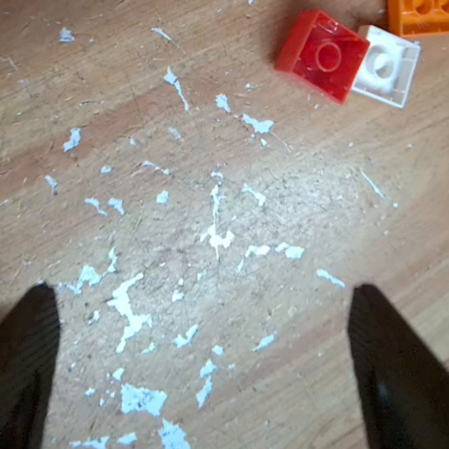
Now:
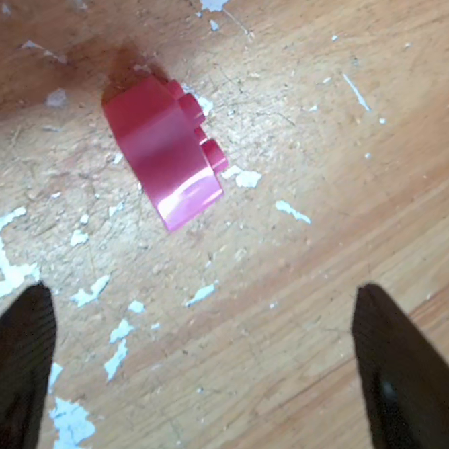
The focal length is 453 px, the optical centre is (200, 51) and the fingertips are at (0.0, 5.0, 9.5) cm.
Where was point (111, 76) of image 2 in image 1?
[196, 181]
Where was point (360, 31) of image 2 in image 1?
[370, 138]
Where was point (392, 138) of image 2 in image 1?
[405, 218]
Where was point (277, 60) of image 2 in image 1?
[309, 163]
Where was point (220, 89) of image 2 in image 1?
[270, 186]
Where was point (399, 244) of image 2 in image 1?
[421, 305]
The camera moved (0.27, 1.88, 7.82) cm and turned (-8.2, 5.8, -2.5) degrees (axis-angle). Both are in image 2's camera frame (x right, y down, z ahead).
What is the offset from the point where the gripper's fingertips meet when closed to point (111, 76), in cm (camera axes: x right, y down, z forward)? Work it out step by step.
Same point in image 1: (196, 181)
Lens distortion: small
Without the rotation = (196, 181) rotated by (8.2, -5.8, 2.5) degrees = (147, 112)
Disparity in x = 147 − 111 = 36 px
Pixels from centre = 147 − 200 = -53 px
Depth = (focal length × move right − pixels from centre × move ahead) / disparity = (453 × 0.27 − (-53) × 7.82) / 36 = (122.31 − (-414.46)) / 36 = 536.77 / 36 = 14.9 cm
Right of the camera = (x − centre x) × depth / focal length = (111 − 200) × 14.9 / 453 = -2.9 cm
Down from the camera = (y − centre y) × depth / focal length = (76 − 51) × 14.9 / 453 = 0.8 cm
Offset = (right, down, depth) − fingertips = (-2.9, 0.8, 14.9) − (0.0, 5.0, 9.5) = (-2.9, -4.2, 5.4) cm
Between the fingers? no
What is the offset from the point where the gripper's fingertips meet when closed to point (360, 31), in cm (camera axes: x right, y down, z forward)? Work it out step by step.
Same point in image 1: (370, 138)
Lens distortion: small
Without the rotation = (370, 138) rotated by (8.2, -5.8, 2.5) degrees = (315, 76)
Disparity in x = 315 − 360 = -45 px
Pixels from centre = 315 − 200 = 115 px
Depth = (focal length × move right − pixels from centre × move ahead) / disparity = (453 × 0.27 − 115 × 7.82) / (-45) = (122.31 − 899.3) / (-45) = -776.99 / (-45) = 17.3 cm
Right of the camera = (x − centre x) × depth / focal length = (360 − 200) × 17.3 / 453 = 6.1 cm
Down from the camera = (y − centre y) × depth / focal length = (31 − 51) × 17.3 / 453 = -0.8 cm
Offset = (right, down, depth) − fingertips = (6.1, -0.8, 17.3) − (0.0, 5.0, 9.5) = (6.1, -5.8, 7.8) cm
Between the fingers? no
